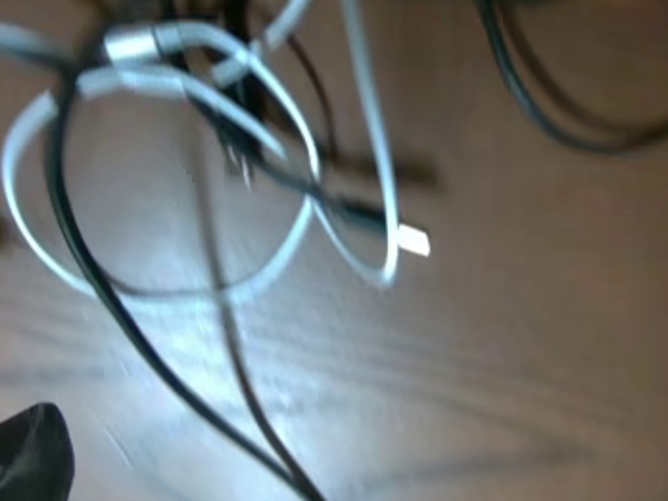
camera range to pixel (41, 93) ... 9.3 in.
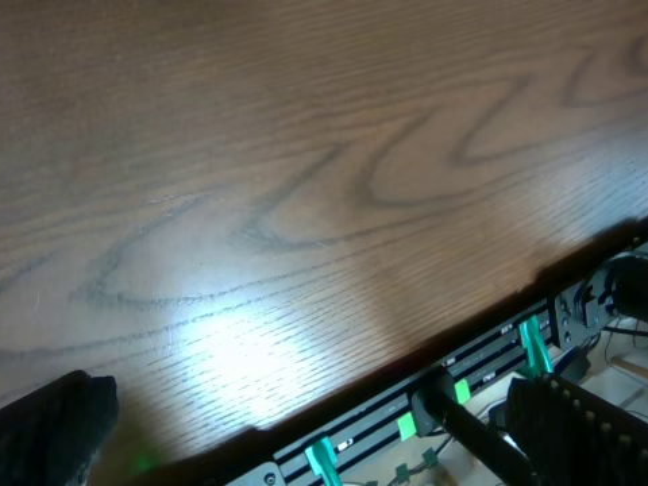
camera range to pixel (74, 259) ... 10.9 in.
